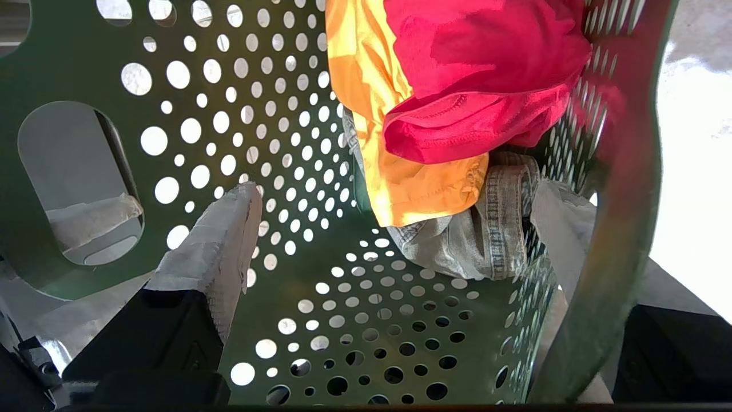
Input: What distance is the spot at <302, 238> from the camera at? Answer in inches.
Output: approximately 15.9 inches
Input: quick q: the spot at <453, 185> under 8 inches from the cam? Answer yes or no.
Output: no
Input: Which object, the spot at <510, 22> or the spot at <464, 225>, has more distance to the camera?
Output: the spot at <464, 225>
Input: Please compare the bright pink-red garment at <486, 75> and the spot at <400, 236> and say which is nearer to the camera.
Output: the bright pink-red garment at <486, 75>
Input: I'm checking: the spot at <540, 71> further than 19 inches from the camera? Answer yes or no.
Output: no
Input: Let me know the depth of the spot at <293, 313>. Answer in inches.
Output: approximately 14.1 inches
